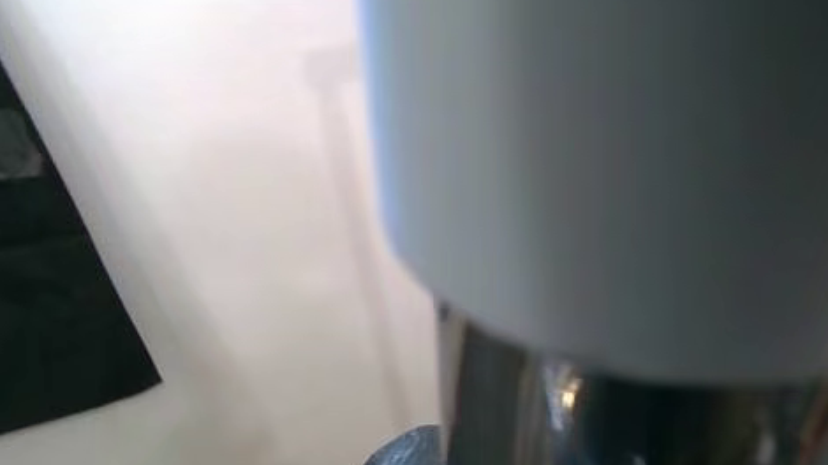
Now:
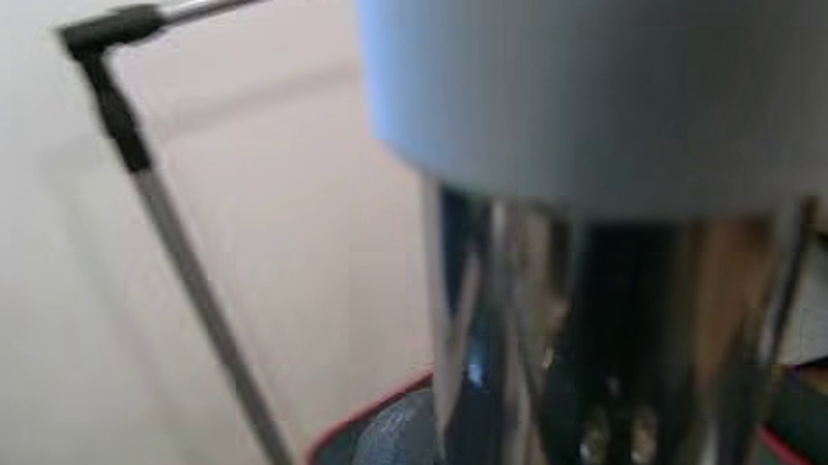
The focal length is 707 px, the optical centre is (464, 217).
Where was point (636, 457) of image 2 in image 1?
on the gripper
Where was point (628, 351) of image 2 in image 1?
on the gripper
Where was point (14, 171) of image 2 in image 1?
[232, 29]
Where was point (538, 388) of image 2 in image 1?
on the gripper
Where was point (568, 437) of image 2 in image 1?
on the gripper
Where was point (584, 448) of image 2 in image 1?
on the gripper
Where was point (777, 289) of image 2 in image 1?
on the gripper
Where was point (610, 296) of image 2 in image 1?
on the gripper
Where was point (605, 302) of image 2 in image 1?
on the gripper
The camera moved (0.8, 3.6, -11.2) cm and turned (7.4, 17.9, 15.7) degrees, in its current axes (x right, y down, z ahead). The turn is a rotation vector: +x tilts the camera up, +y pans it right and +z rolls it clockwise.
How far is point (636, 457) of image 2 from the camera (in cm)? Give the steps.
In image 1: it moves with the camera, so can't triangulate
Depth by eye ≈ 6.1 cm
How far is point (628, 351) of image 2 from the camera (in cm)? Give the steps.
In image 1: it moves with the camera, so can't triangulate
Depth by eye ≈ 5.7 cm
